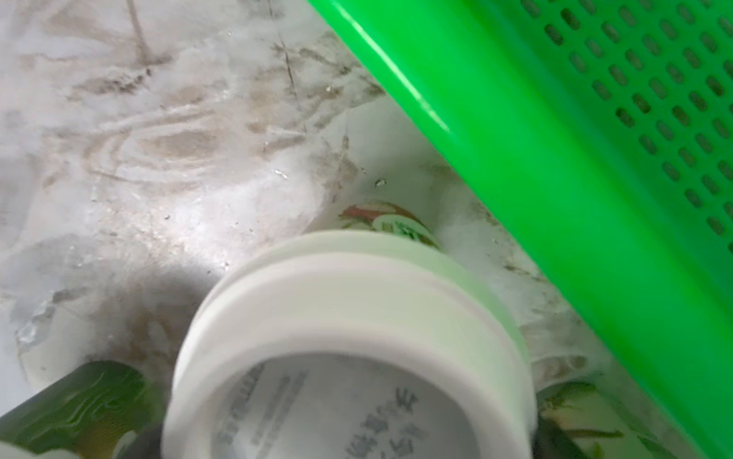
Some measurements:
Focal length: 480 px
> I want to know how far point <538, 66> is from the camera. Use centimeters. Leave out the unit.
15.5
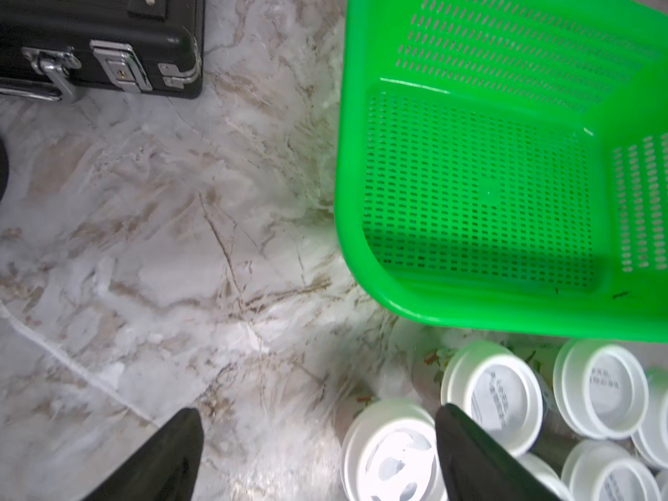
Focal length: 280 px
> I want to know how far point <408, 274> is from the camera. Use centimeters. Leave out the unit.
27.0
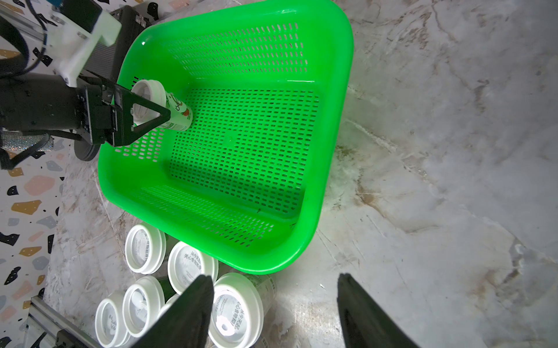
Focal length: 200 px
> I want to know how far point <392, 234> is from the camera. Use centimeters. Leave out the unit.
22.3
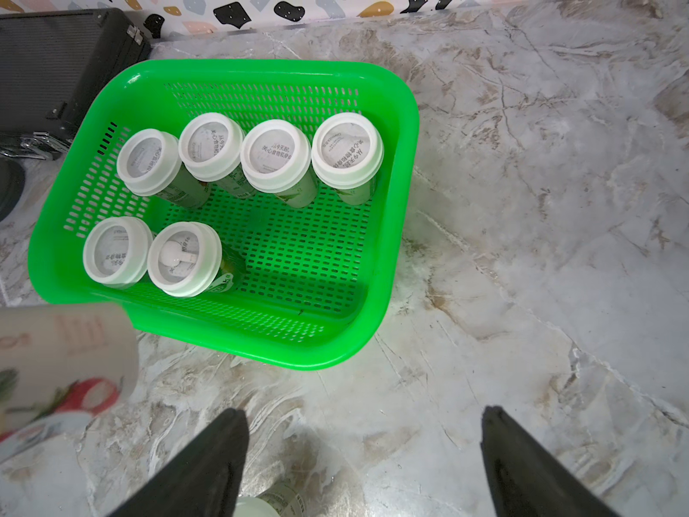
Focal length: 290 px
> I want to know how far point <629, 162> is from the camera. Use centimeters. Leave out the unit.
28.7
